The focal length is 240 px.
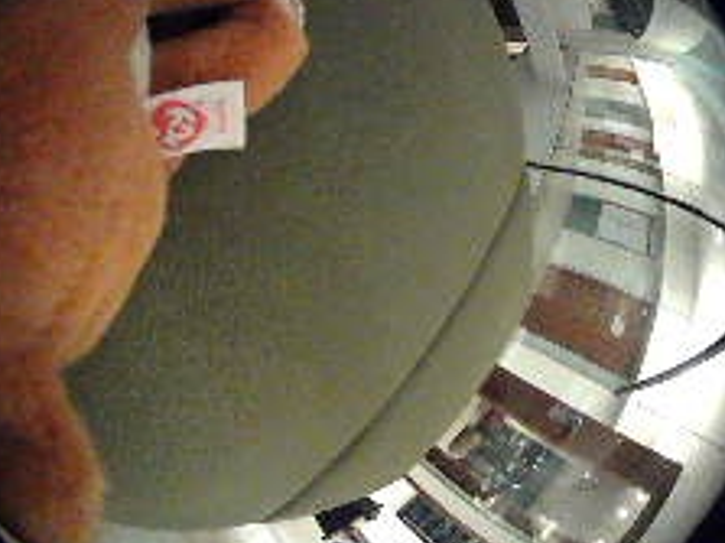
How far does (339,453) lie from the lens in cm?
25.9

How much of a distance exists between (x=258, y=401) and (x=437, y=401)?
36.9cm

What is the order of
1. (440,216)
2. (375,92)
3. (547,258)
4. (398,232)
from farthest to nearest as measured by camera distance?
(547,258) > (440,216) > (398,232) > (375,92)

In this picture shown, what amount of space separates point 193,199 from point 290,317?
0.08 meters

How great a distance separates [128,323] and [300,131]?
11.6 centimetres

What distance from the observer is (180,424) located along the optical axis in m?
0.11

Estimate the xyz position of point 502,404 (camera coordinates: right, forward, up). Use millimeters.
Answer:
(932, 1383, -885)

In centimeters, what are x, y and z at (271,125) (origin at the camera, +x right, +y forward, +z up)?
(-3.9, 9.0, 6.3)

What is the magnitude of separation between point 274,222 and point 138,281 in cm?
6.6

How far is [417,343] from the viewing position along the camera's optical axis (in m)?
0.26

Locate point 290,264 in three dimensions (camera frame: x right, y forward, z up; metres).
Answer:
(-0.037, 0.122, 0.003)

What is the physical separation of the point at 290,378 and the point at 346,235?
0.332 feet

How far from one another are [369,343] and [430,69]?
0.21 meters

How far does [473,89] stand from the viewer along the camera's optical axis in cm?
17.4

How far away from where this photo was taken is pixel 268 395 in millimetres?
144

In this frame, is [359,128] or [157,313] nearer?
[157,313]

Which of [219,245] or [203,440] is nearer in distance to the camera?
[219,245]

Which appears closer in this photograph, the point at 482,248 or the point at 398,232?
the point at 398,232

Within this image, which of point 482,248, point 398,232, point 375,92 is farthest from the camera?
point 482,248

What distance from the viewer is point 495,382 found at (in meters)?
1.50

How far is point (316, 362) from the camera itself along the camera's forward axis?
0.16 m

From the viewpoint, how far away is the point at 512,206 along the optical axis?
0.32 metres

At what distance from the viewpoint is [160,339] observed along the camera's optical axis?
0.09 m
